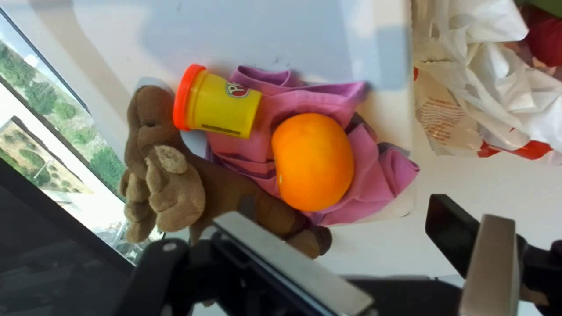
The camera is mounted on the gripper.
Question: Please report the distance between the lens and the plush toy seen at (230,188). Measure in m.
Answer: 0.263

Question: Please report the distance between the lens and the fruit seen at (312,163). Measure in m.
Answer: 0.223

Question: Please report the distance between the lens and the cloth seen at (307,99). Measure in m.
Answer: 0.246

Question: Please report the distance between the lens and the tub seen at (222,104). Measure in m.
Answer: 0.230

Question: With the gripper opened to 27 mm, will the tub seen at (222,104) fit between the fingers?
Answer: No.

